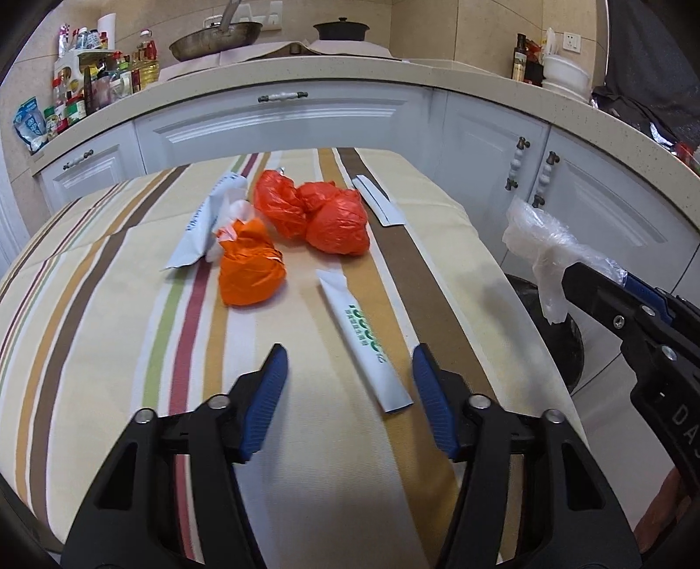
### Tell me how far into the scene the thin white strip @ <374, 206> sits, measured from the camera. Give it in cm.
24.2

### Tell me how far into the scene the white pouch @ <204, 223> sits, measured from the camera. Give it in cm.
17.7

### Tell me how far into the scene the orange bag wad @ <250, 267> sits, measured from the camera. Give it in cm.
14.0

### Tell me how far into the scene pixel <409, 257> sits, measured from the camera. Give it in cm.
19.7

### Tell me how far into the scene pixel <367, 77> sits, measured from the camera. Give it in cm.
52.4

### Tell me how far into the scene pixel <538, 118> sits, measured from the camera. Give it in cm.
34.0

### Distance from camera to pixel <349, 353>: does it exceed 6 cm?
Yes

